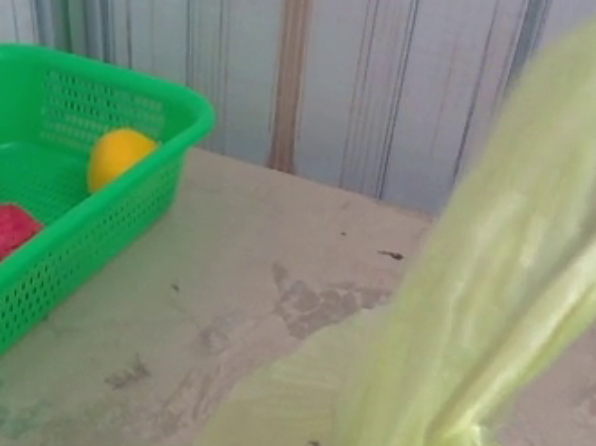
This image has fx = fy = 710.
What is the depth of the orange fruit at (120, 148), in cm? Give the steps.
Real span ≈ 6.0 cm
Edges: (86, 174), (141, 133)
Span in the image = √((141 - 86)² + (174 - 133)²) = 69 px
Depth = focal length × real span / span in the image = 710 × 6.0 / 69 = 61.7 cm
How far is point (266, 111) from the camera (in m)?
0.774
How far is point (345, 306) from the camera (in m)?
0.570
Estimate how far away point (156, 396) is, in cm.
46.9
